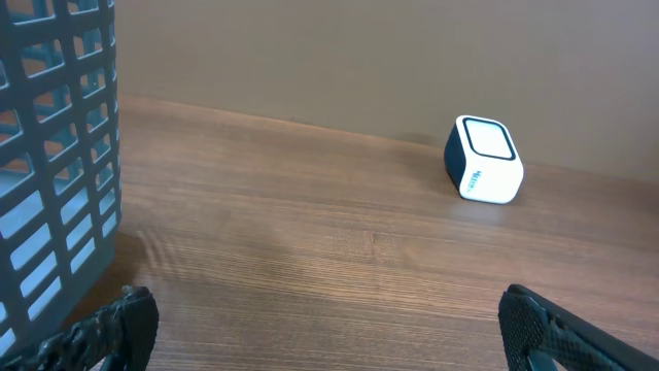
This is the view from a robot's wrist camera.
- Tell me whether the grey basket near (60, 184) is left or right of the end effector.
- Left.
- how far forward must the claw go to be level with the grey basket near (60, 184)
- 0.108 m.
